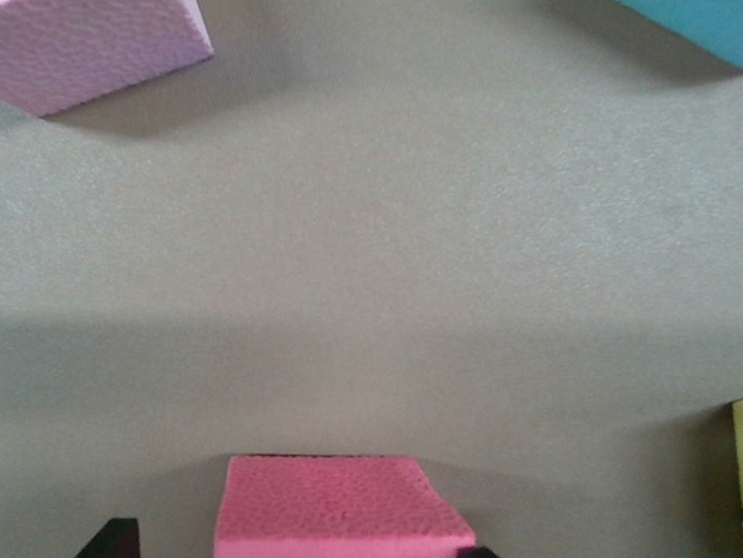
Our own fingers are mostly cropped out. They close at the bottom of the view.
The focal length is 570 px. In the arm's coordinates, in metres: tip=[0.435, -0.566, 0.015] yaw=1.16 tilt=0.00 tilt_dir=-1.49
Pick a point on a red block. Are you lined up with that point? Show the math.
Red block: pixel (337, 525)
Spot straight below the gripper: (305, 553)
Offset right in the picture ≈ 0.010 m
Offset up in the picture ≈ 0.022 m
Picture right, in the arm's axes = (cos(yaw), sin(yaw)) = (cos(1.16), sin(1.16)) = (0.399, 0.917)
Picture up, in the arm's axes = (-sin(yaw), cos(yaw)) = (-0.917, 0.399)
Move = offset right × picture right + offset up × picture up = 0.010 × (0.399, 0.917) + 0.022 × (-0.917, 0.399) = (-0.016, 0.018) m
New position = tip + move = (0.435, -0.566) + (-0.016, 0.018) = (0.419, -0.548) m
Distance to move = √((-0.016)² + 0.018²) = 0.024 m
Lined up (within 0.02 m)? 0.024 ≥ 0.02, so no
